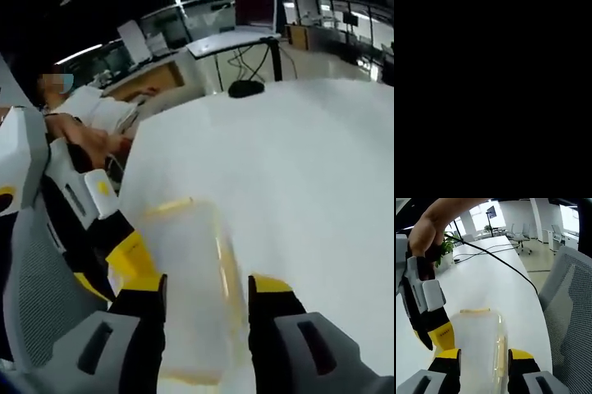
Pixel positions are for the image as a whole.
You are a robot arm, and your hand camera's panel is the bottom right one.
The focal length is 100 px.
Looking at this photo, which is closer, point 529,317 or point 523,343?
point 523,343

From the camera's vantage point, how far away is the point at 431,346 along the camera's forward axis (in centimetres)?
13.0

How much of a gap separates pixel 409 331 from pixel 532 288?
0.494 m

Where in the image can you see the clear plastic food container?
(477, 352)

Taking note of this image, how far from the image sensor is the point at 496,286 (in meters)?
0.357

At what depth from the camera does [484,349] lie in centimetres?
19.1

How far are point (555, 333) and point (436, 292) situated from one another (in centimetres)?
26.7

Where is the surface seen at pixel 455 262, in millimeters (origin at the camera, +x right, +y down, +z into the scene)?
(-306, -278, 726)

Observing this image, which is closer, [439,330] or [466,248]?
[439,330]

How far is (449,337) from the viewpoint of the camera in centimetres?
9.8

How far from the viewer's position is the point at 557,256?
0.203m

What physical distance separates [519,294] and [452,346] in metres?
0.250

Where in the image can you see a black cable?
(496, 257)

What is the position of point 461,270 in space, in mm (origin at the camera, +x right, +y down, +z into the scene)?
(-193, -152, 550)

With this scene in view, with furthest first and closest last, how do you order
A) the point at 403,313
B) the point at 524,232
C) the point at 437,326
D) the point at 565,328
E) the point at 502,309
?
the point at 524,232
the point at 403,313
the point at 502,309
the point at 565,328
the point at 437,326

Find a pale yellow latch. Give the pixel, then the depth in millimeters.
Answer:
[474,311], 283 millimeters

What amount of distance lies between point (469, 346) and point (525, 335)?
132 mm

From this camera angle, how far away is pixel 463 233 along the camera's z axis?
454.7 cm

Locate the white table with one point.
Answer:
(491, 277)

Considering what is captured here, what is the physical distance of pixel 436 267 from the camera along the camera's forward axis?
1.912ft

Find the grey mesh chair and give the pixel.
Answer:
(588, 328)

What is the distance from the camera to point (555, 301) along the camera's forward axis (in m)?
0.230
